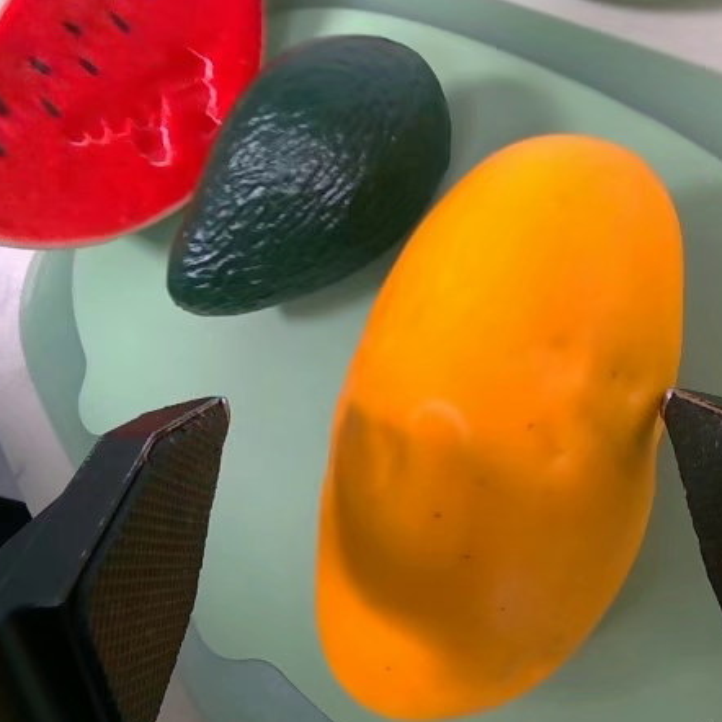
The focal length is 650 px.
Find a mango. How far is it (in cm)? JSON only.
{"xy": [507, 417], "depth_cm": 9.1}
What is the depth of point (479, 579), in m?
0.09
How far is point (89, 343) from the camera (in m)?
0.24
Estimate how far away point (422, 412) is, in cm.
9.5
